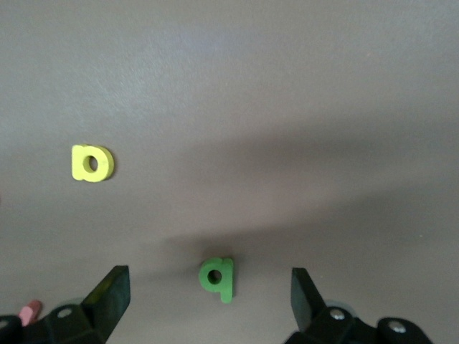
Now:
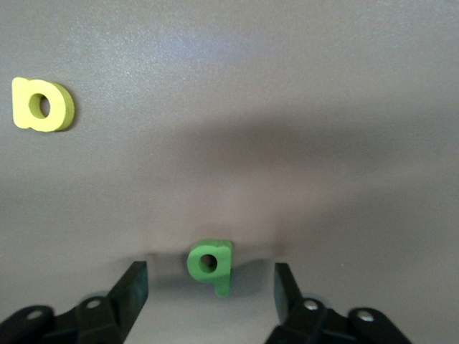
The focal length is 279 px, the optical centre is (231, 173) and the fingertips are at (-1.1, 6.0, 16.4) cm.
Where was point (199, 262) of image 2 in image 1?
[207, 276]
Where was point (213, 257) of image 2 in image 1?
[218, 272]
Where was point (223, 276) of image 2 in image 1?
[227, 286]
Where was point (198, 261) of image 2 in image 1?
[207, 275]
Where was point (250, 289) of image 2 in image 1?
[252, 294]
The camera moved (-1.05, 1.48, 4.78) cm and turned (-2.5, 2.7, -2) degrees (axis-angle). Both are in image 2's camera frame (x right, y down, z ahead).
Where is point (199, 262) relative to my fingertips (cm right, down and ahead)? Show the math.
In image 1: (207, 276)
Lens distortion: small
Corrected for the turn = (207, 276) rotated by (2.5, -2.7, 2) degrees = (191, 262)
Shift in x = 191 - 199 = -8 px, too small to triangulate
Estimated depth ≈ 15.2 cm
Right of the camera = (x - centre x) · depth / focal length = (199 - 231) · 15.2 / 279 = -1.7 cm
Down from the camera = (y - centre y) · depth / focal length = (262 - 173) · 15.2 / 279 = 4.8 cm
Offset = (right, down, depth) - fingertips = (-1.7, 4.8, 15.2) - (-1.1, 6.0, 16.4) = (-0.6, -1.2, -1.2) cm
Between the fingers? maybe
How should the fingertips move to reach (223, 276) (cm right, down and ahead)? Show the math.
In image 1: (227, 286)
Lens distortion: small
Corrected for the turn = (227, 286) rotated by (2.5, -2.7, 2) degrees = (210, 272)
Shift in x = 210 - 223 = -13 px
Pixels from centre = 210 - 231 = -21 px
Depth = (focal length · move right - pixels from centre · move ahead) / shift = (279 · (-1.05) - (-21) · 4.78) / (-13) = (-292.95 - (-100.38)) / (-13) = -192.57 / (-13) = 14.8 cm
Right of the camera = (x - centre x) · depth / focal length = (223 - 231) · 14.8 / 279 = -0.4 cm
Down from the camera = (y - centre y) · depth / focal length = (276 - 173) · 14.8 / 279 = 5.5 cm
Offset = (right, down, depth) - fingertips = (-0.4, 5.5, 14.8) - (-1.1, 6.0, 16.4) = (0.7, -0.5, -1.6) cm
Between the fingers? yes
